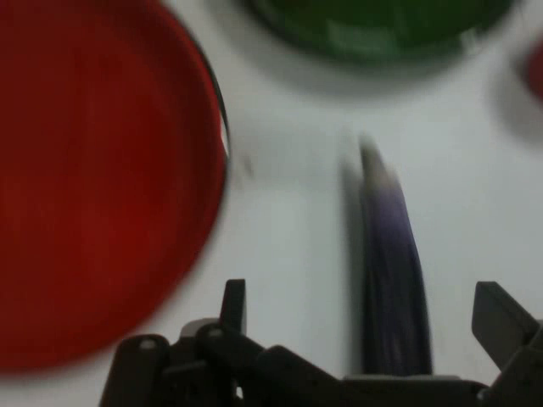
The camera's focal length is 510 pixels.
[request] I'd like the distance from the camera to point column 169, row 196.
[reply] Close to 0.323m.
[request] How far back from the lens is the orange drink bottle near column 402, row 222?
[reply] No orange drink bottle in view, so I can't say.
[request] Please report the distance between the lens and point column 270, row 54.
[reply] Point column 270, row 54 sits about 0.358m away.
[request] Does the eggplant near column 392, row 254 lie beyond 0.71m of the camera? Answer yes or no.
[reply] no
